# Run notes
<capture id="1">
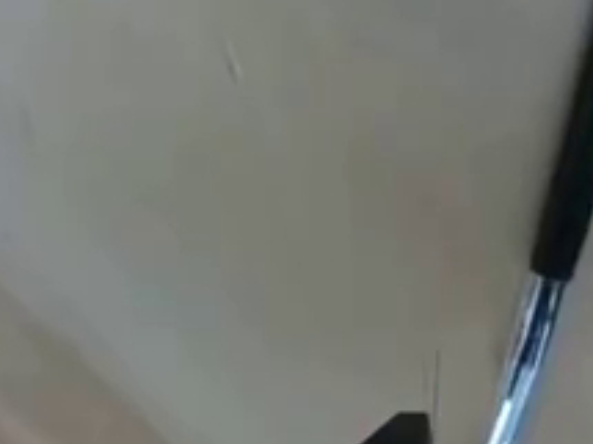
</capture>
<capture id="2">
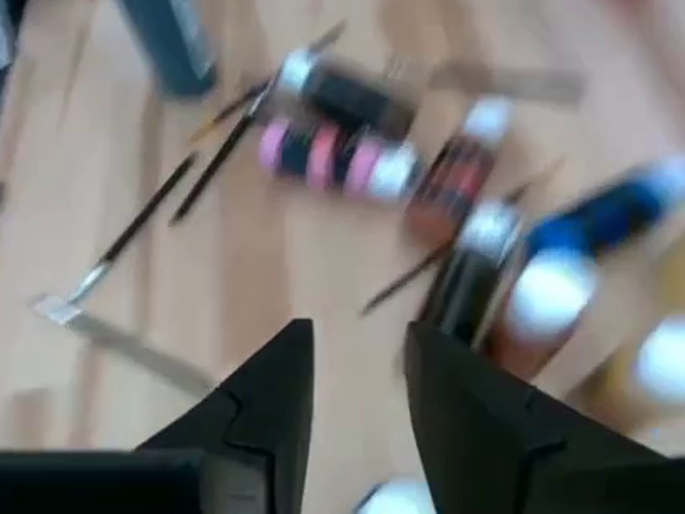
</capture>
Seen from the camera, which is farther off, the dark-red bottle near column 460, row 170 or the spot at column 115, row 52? the spot at column 115, row 52
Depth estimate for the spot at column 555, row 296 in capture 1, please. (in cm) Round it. ~12 cm
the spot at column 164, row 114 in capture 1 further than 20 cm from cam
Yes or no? no
